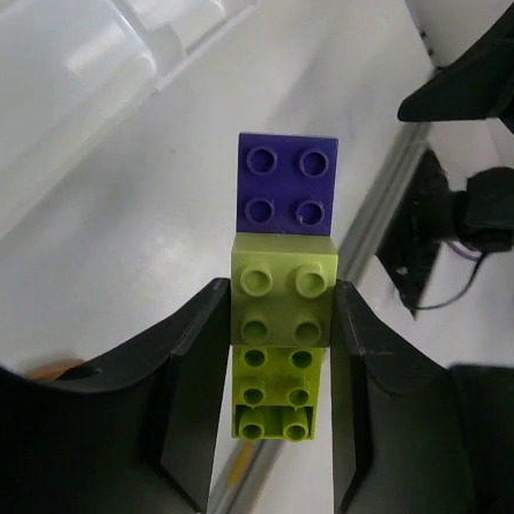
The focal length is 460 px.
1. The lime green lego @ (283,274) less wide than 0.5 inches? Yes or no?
No.
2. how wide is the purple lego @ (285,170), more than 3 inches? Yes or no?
No.
